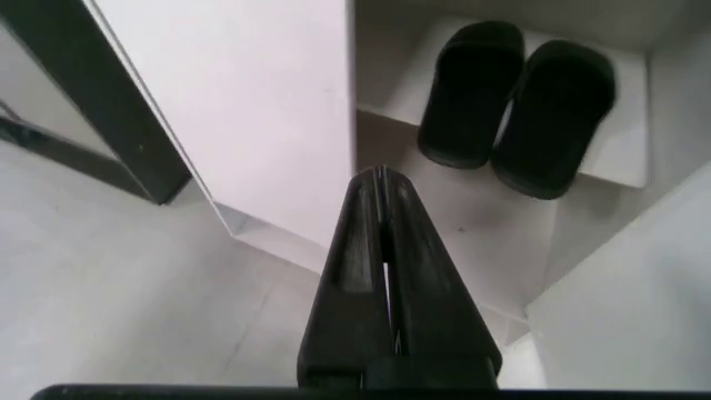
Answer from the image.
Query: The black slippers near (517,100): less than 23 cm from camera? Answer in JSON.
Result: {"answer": false}
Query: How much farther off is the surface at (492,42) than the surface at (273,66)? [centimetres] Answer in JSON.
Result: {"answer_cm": 6.1}
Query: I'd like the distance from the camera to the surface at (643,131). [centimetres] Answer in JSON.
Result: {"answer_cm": 31.7}
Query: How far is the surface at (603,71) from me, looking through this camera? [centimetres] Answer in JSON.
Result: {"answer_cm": 30.3}
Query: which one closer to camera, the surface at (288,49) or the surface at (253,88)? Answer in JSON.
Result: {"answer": "surface at (288,49)"}
